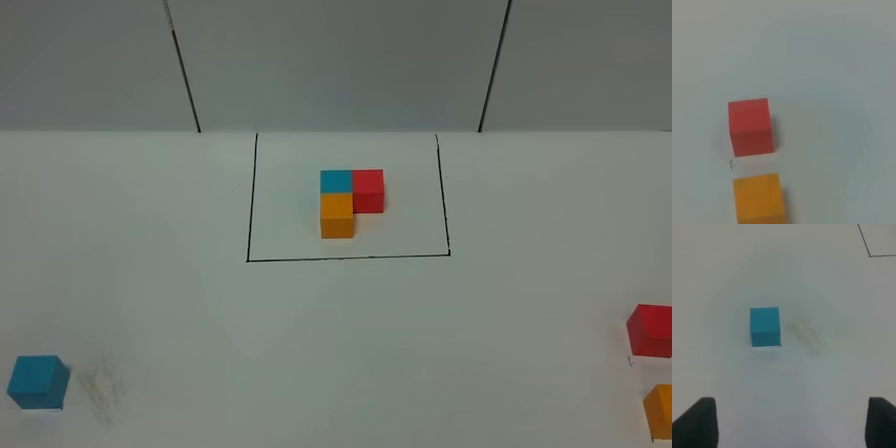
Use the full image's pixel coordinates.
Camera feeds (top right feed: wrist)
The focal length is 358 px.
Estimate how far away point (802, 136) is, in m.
0.442
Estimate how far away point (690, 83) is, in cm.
50.9
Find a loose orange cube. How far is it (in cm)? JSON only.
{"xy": [759, 204], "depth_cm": 34.3}
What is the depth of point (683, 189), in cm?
40.3
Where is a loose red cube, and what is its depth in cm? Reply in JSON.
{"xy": [749, 125], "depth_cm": 39.7}
